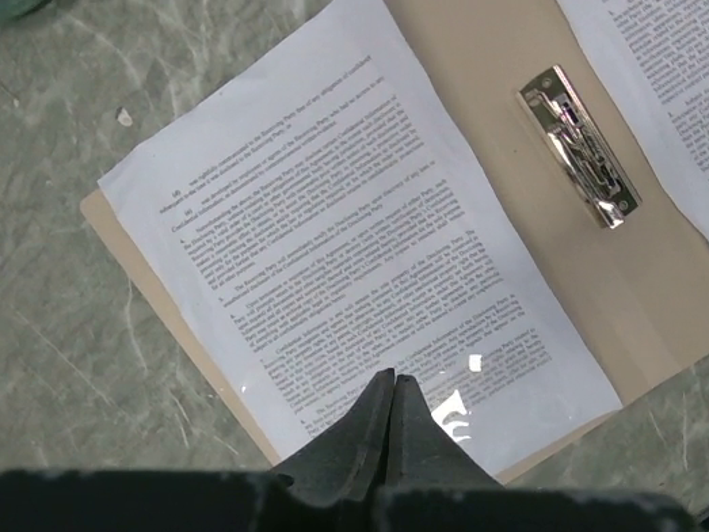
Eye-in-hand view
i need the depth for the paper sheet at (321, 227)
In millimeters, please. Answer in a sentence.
From where the picture was taken, the paper sheet at (321, 227) is about 330mm away.

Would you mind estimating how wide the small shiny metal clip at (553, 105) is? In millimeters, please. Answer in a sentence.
In reality, the small shiny metal clip at (553, 105) is 28mm wide.

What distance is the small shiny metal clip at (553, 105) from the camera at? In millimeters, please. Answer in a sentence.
Looking through the camera, the small shiny metal clip at (553, 105) is about 317mm away.

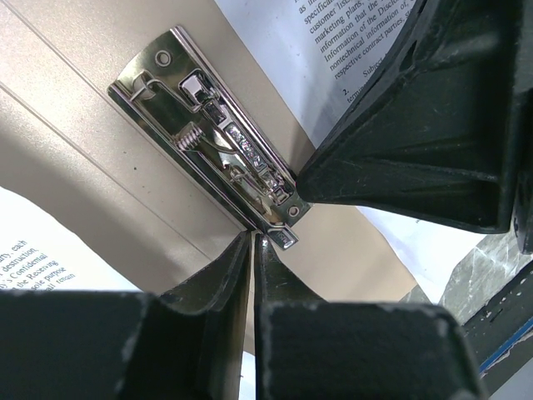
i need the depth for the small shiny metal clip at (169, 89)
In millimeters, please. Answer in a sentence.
From where the picture was taken, the small shiny metal clip at (169, 89) is about 120mm away.

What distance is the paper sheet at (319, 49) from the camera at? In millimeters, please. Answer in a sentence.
Looking through the camera, the paper sheet at (319, 49) is about 133mm away.

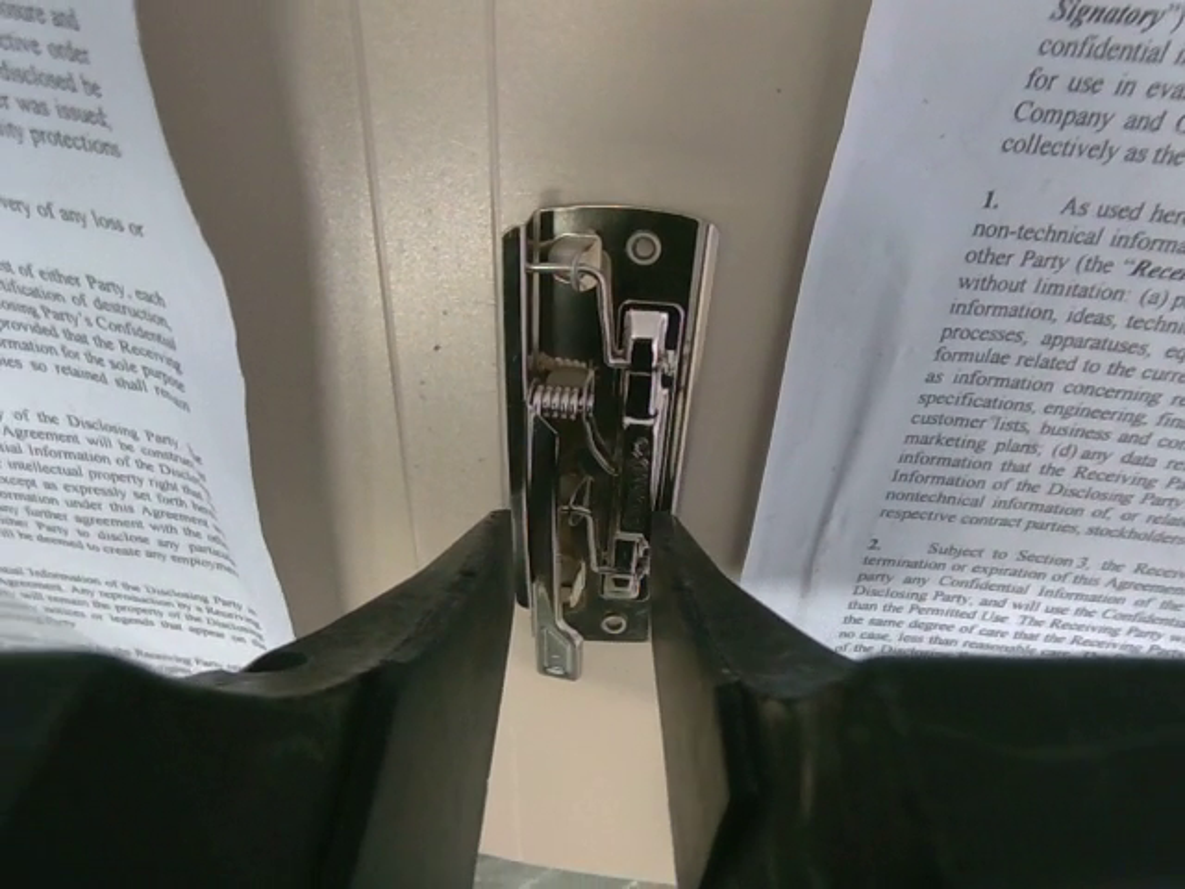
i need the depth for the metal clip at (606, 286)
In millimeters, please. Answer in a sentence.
From where the picture was taken, the metal clip at (606, 286) is about 120mm away.

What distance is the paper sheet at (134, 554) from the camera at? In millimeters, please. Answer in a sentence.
Looking through the camera, the paper sheet at (134, 554) is about 171mm away.

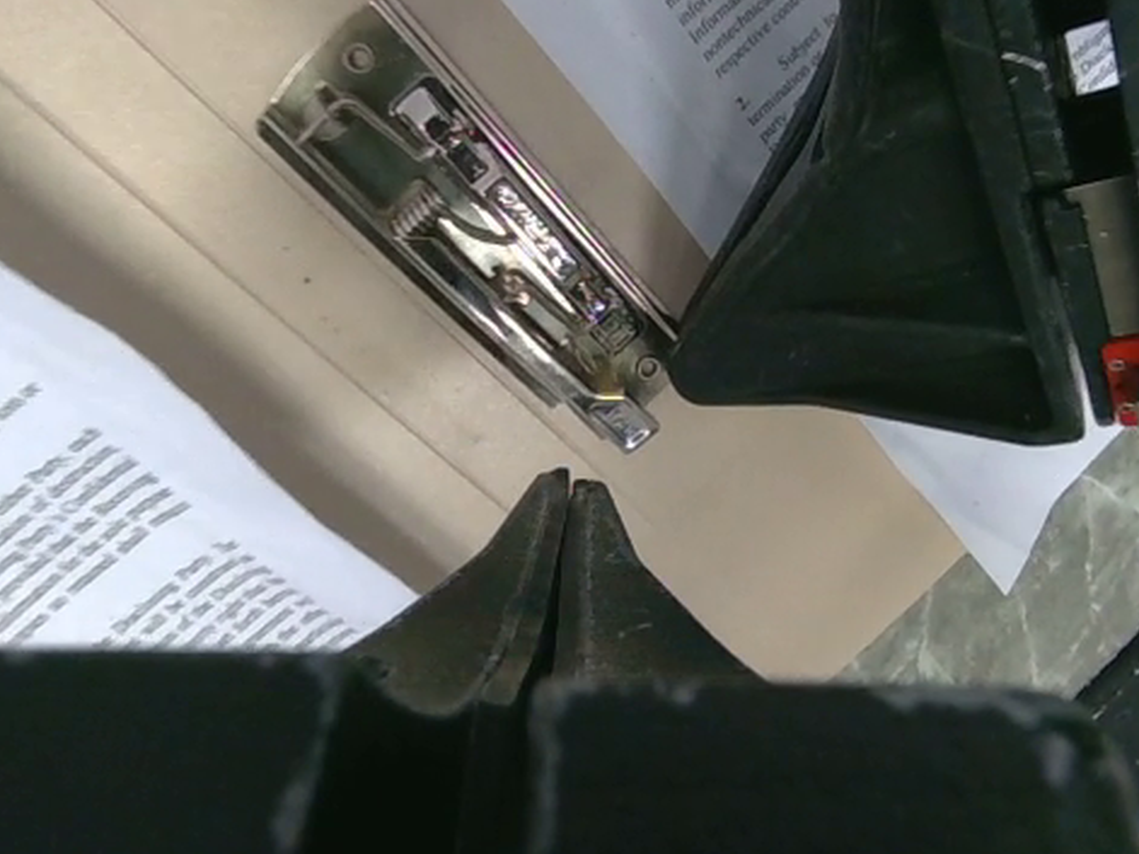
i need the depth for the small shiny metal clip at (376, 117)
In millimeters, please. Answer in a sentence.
From where the picture was taken, the small shiny metal clip at (376, 117) is about 176mm away.

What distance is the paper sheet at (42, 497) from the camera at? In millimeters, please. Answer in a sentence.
Looking through the camera, the paper sheet at (42, 497) is about 181mm away.

